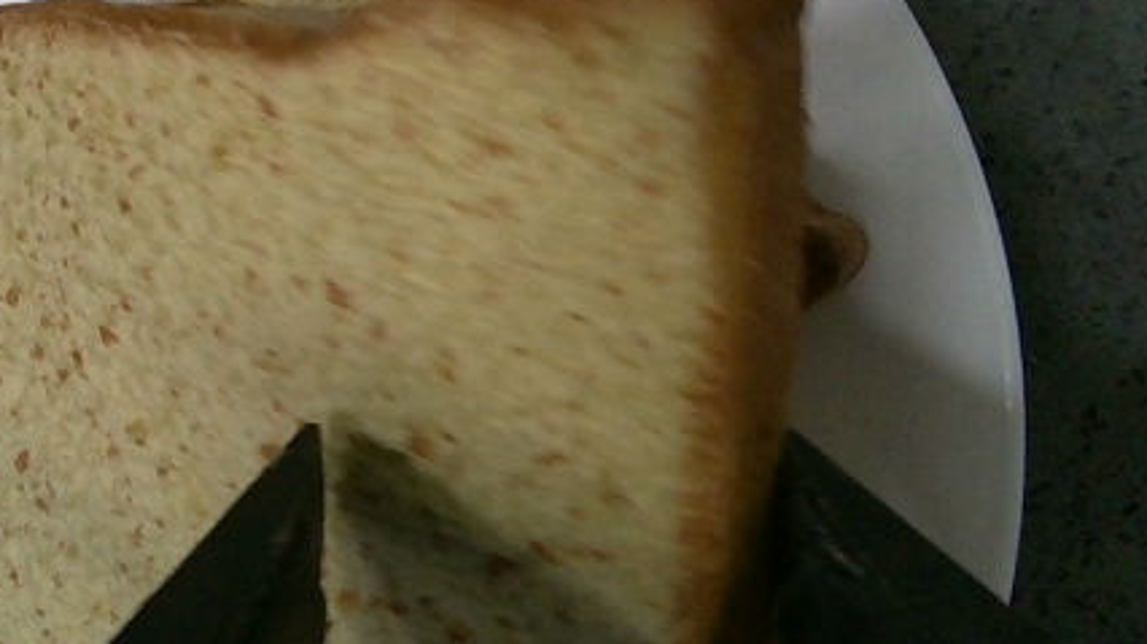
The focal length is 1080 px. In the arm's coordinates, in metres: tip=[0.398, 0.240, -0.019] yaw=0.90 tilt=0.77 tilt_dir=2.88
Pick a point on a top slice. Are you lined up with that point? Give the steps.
Top slice: pixel (275, 281)
Going straight down, the gripper lands at: (519, 451)
Gap right in the picture ≈ -0.024 m
Gap up in the picture ≈ 0.016 m
Picture right, in the arm's axes = (cos(yaw), sin(yaw)) = (cos(0.90), sin(0.90)) = (0.622, 0.783)
Picture up, in the arm's axes = (-sin(yaw), cos(yaw)) = (-0.783, 0.622)
Move = gap right × picture right + gap up × picture up = -0.024 × (0.622, 0.783) + 0.016 × (-0.783, 0.622) = (-0.027, -0.009) m
Target = tip + move = (0.398, 0.240) + (-0.027, -0.009) = (0.371, 0.231) m
Length of the move = √((-0.027)² + (-0.009)²) = 0.028 m
Lined up (within 0.02 m)? 0.028 ≥ 0.02, so no
